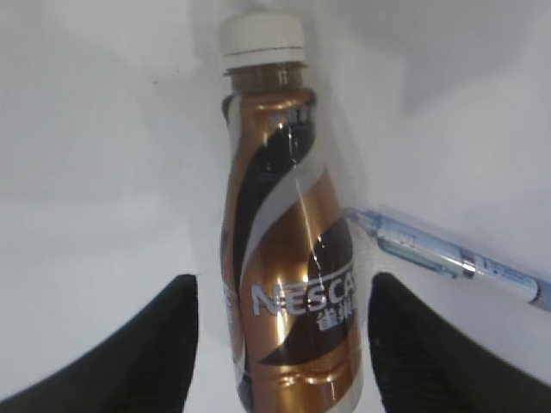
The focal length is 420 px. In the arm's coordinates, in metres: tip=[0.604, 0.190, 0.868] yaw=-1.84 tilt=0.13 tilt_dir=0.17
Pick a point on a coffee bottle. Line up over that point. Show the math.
Coffee bottle: pixel (288, 259)
Where the gripper would land: (288, 256)
Gap right in the picture ≈ 0.000 m
Gap up in the picture ≈ -0.001 m
Picture right, in the arm's axes = (cos(yaw), sin(yaw)) = (cos(-1.84), sin(-1.84)) = (-0.266, -0.964)
Picture up, in the arm's axes = (-sin(yaw), cos(yaw)) = (0.964, -0.266)
Move = gap right × picture right + gap up × picture up = 0.000 × (-0.266, -0.964) + (-0.001) × (0.964, -0.266) = (-0.001, 0.000) m
Goal = tip + move = (0.604, 0.190) + (-0.001, 0.000) = (0.603, 0.190) m
Length of the move = √((-0.001)² + 0.000²) = 0.001 m
Lined up before moving (within 0.02 m)? 0.001 < 0.02, so yes
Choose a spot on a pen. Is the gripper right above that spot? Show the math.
Pen: pixel (456, 259)
Where the gripper would land: (288, 256)
Gap right in the picture ≈ 0.078 m
Gap up in the picture ≈ -0.018 m
Picture right, in the arm's axes = (cos(yaw), sin(yaw)) = (cos(-1.84), sin(-1.84)) = (-0.266, -0.964)
Picture up, in the arm's axes = (-sin(yaw), cos(yaw)) = (0.964, -0.266)
Move = gap right × picture right + gap up × picture up = 0.078 × (-0.266, -0.964) + (-0.018) × (0.964, -0.266) = (-0.038, -0.070) m
Goal = tip + move = (0.604, 0.190) + (-0.038, -0.070) = (0.566, 0.120) m
Length of the move = √((-0.038)² + (-0.070)²) = 0.080 m
Lined up (within 0.02 m)? 0.080 ≥ 0.02, so no
